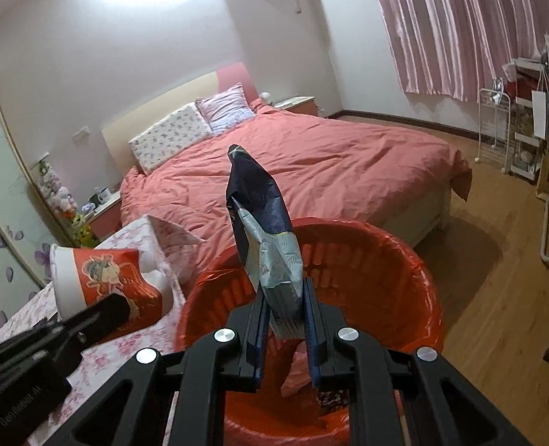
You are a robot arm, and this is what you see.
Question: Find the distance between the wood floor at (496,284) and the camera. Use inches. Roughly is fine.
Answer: 30 inches.

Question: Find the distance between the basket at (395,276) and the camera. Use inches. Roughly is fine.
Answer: 10 inches.

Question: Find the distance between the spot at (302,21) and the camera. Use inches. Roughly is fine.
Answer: 88 inches.

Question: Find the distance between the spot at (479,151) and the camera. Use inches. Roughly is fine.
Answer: 55 inches.

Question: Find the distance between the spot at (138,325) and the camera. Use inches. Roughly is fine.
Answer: 5 inches.

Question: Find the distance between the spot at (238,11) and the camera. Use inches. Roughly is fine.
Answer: 75 inches.

